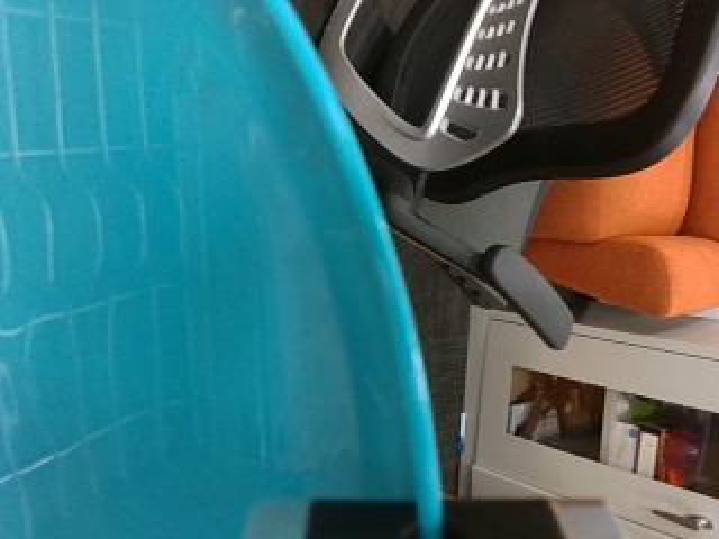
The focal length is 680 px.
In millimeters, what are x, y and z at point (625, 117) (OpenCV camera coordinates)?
(247, -146, 671)

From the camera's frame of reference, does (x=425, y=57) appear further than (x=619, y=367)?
No

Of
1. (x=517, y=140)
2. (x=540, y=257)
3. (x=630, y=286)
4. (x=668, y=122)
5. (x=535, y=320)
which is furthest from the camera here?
(x=540, y=257)

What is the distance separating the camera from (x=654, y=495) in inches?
64.10

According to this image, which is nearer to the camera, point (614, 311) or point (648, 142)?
point (648, 142)

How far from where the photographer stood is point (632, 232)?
1.70 metres

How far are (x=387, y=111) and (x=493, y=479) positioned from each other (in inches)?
50.94

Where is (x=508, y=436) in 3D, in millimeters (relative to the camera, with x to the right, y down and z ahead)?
(377, 462, 1885)

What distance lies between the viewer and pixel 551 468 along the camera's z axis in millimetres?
1805

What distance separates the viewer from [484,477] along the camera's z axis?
1.92m

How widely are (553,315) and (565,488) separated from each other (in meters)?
0.93

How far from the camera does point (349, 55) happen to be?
3.394ft

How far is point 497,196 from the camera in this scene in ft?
3.85

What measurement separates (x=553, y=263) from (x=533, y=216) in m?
0.48

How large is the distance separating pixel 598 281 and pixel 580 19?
0.97 meters

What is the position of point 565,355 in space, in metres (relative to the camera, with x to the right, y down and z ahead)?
(0.508, 0.230, 1.805)

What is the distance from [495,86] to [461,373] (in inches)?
48.77

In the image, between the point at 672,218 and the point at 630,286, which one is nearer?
the point at 630,286

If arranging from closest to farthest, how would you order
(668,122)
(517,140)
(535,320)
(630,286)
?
(668,122)
(517,140)
(535,320)
(630,286)

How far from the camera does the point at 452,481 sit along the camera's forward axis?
1.95 metres

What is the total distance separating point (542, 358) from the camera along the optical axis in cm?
183.5

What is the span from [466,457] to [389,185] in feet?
4.09

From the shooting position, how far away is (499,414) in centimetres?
190.8
